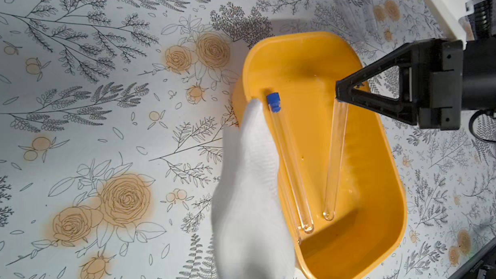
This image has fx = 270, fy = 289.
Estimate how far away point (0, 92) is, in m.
0.216
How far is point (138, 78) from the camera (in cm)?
26.7
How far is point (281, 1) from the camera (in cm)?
37.0
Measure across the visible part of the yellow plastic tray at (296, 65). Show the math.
True size ≈ 24.2 cm
Edge pixels: (277, 36), (371, 270)
Size in pixels = √((371 − 277)² + (270 − 36)²) = 252 px
